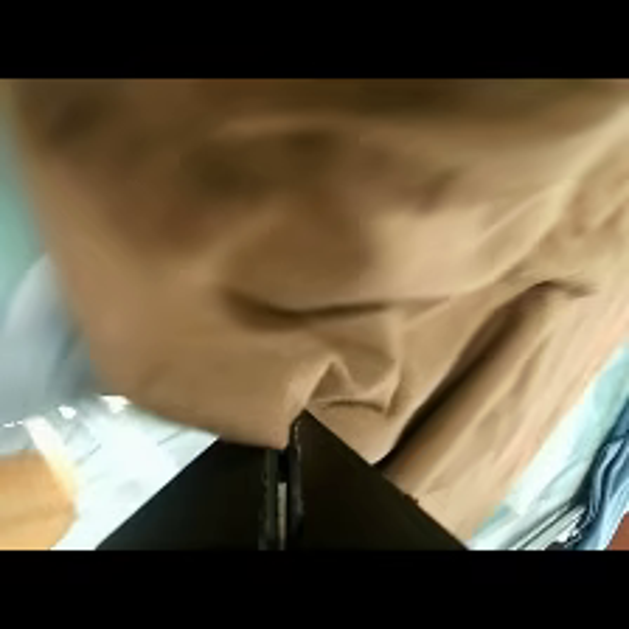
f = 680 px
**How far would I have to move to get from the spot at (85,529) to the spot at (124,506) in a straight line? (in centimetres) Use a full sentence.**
The distance separating the spot at (85,529) and the spot at (124,506) is roughly 1.1 cm.

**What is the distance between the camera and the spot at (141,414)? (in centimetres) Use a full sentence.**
The camera is separated from the spot at (141,414) by 16.0 cm.

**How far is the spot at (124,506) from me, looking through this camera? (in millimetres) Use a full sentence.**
Along the camera's viewing axis, the spot at (124,506) is 171 mm out.

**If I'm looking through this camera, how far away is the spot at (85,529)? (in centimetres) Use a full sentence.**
The spot at (85,529) is at a depth of 16.4 cm.

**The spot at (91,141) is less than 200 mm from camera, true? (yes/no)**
Yes

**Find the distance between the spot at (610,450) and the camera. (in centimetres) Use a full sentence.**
The range from the camera to the spot at (610,450) is 65.7 cm.

